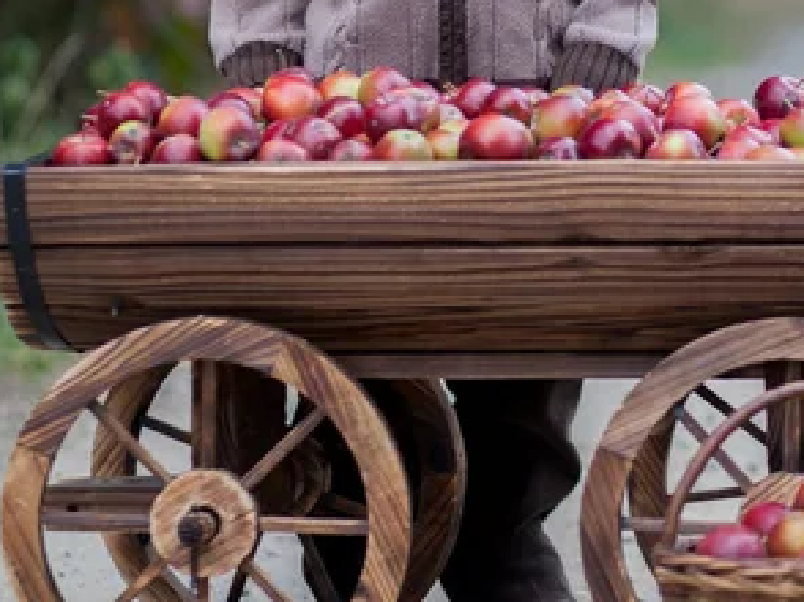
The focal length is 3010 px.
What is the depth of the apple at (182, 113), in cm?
418.0
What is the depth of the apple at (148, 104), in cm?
430.5
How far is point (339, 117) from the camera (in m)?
4.172
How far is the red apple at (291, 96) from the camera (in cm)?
425.4
